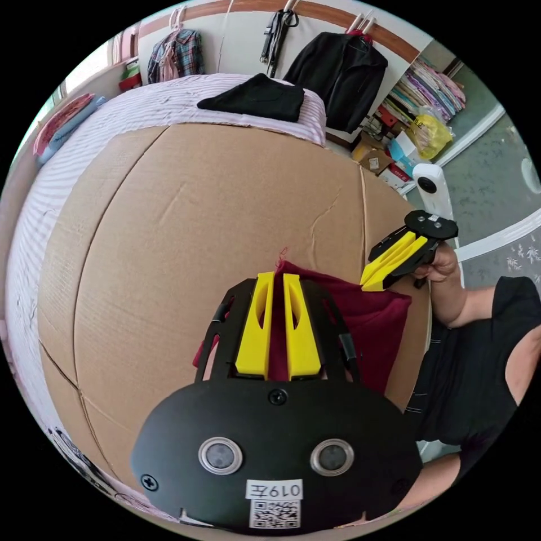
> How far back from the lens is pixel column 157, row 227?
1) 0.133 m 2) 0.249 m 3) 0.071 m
2
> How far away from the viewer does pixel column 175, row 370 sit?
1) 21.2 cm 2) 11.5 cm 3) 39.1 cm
1
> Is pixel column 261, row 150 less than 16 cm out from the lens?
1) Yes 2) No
2
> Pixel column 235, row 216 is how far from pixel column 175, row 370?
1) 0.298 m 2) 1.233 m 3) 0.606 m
1
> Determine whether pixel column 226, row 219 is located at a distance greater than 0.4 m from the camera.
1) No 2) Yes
1
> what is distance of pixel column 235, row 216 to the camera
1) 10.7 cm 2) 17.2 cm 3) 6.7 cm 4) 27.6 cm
4
